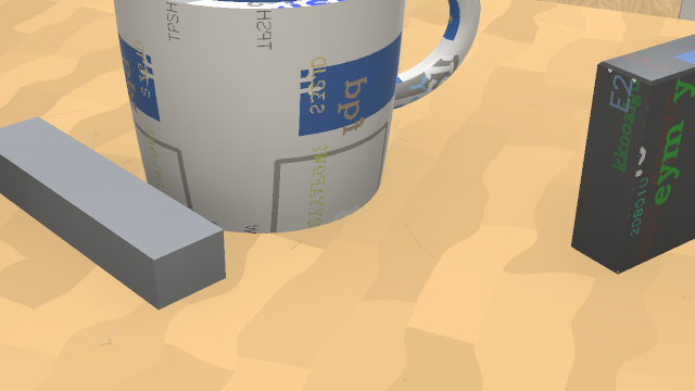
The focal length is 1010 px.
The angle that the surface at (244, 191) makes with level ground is 84°.
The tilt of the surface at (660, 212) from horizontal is 90°.
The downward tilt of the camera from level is 29°.
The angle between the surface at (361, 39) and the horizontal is 88°.
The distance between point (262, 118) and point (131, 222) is 4.1 centimetres.
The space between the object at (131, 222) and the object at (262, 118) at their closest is 0.7 centimetres.
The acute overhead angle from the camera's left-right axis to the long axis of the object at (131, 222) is 46°.
